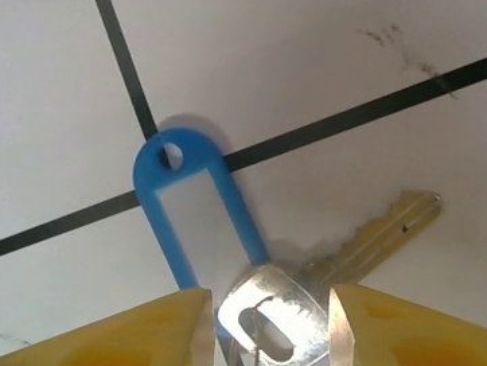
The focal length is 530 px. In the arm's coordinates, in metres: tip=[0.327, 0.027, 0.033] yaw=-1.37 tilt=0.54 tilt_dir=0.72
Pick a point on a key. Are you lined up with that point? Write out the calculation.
Key: at (380, 240)
Spot straight below the gripper: (300, 275)
Offset right in the image: about 0.017 m
Offset up in the image: about 0.008 m
Image right, in the arm's axes = (cos(yaw), sin(yaw)) = (cos(-1.37), sin(-1.37)) = (0.199, -0.980)
Image up, in the arm's axes = (-sin(yaw), cos(yaw)) = (0.980, 0.199)
Move = offset right * image right + offset up * image up = 0.017 * (0.199, -0.980) + 0.008 * (0.980, 0.199) = (0.011, -0.015) m
New position = tip + move = (0.327, 0.027) + (0.011, -0.015) = (0.338, 0.012) m
Distance to move = sqrt(0.011^2 + (-0.015)^2) = 0.019 m
Lined up (within 0.02 m)? 0.019 < 0.02, so yes
